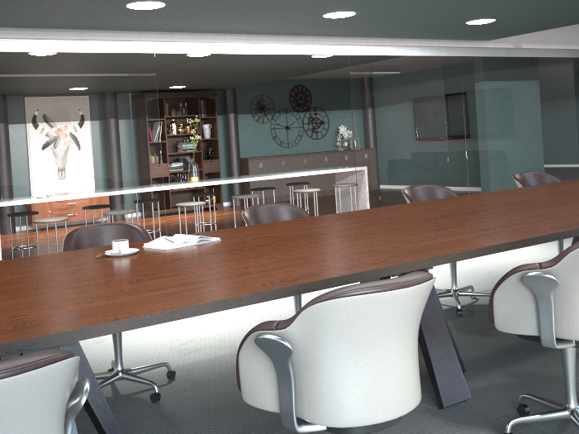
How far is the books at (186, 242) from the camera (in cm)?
311.6
